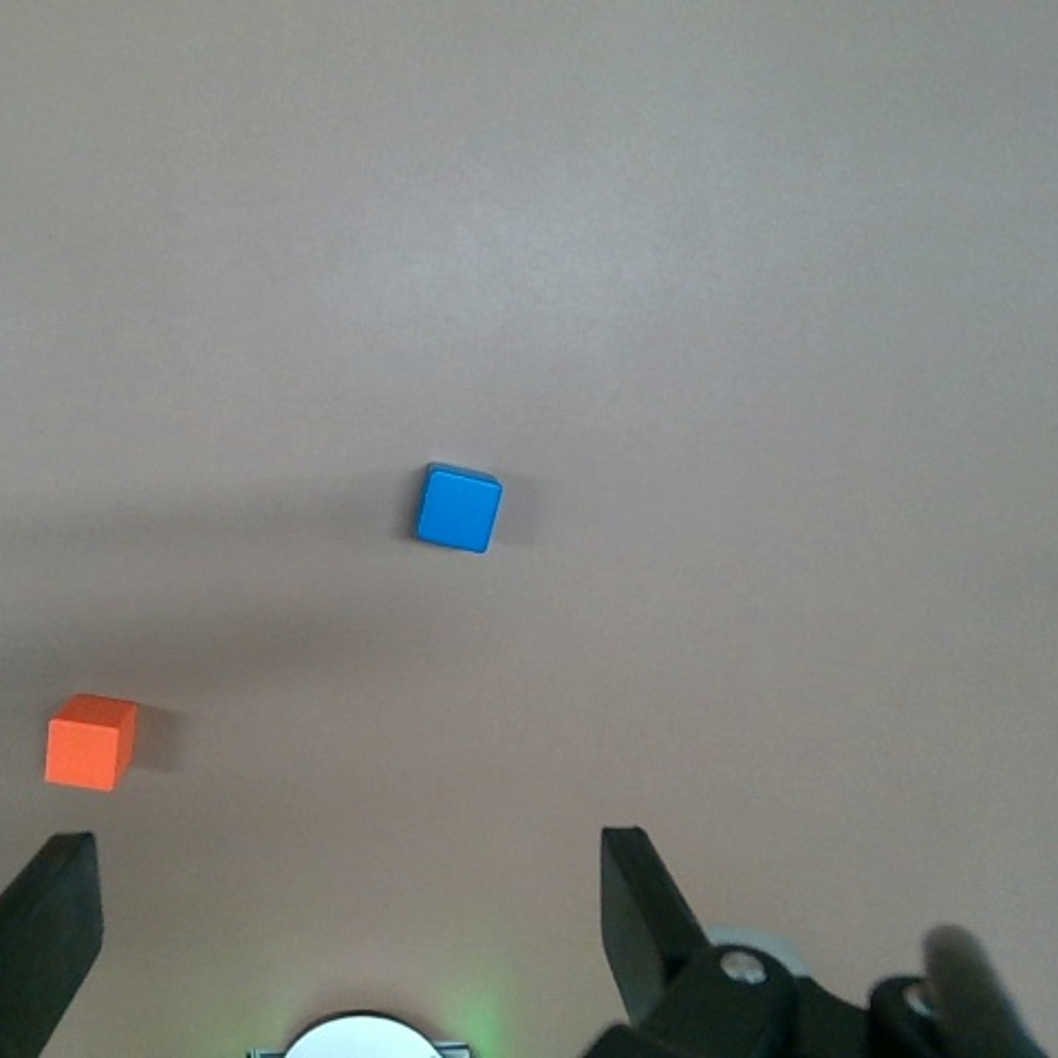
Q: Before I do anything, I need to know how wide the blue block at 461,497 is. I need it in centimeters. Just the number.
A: 5.2
